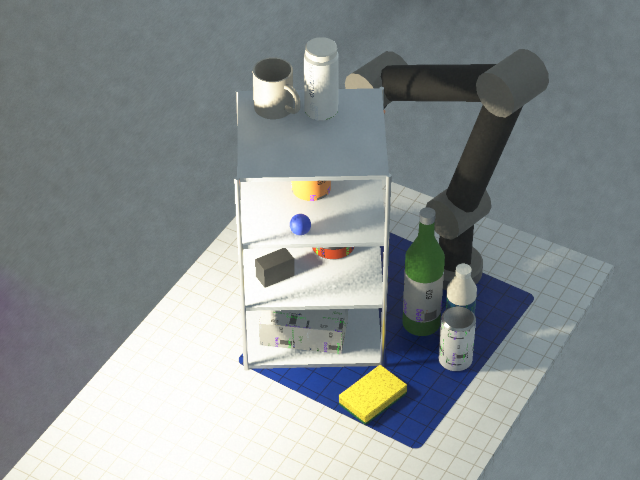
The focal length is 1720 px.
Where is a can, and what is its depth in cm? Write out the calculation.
Position in the image: (457, 338)
Endpoints: (440, 337), (473, 340)
Size in the image = √((473 − 440)² + (340 − 337)²) = 33 px
Physical size ≈ 6.5 cm
Depth = focal length × physical size ÷ size in the image = 1720 × 6.5 ÷ 33 = 338.8 cm
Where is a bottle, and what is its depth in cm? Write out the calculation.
Position in the image: (423, 279)
Endpoints: (405, 270), (443, 272)
Size in the image = √((443 − 405)² + (272 − 270)²) = 38 px
Physical size ≈ 7.3 cm
Depth = focal length × physical size ÷ size in the image = 1720 × 7.3 ÷ 38 = 330.4 cm
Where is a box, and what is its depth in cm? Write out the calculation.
Position in the image: (274, 267)
Endpoints: (256, 274), (293, 260)
Size in the image = √((293 − 256)² + (274 − 260)²) = 40 px
Physical size ≈ 7.6 cm
Depth = focal length × physical size ÷ size in the image = 1720 × 7.6 ÷ 40 = 326.8 cm
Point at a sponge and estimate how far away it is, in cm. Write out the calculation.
Position in the image: (372, 394)
Endpoints: (349, 412), (395, 377)
Size in the image = √((395 − 349)² + (412 − 377)²) = 58 px
Physical size ≈ 11.7 cm
Depth = focal length × physical size ÷ size in the image = 1720 × 11.7 ÷ 58 = 347.0 cm
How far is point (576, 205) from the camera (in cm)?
497.8
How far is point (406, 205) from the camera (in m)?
3.70
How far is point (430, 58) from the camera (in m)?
5.47
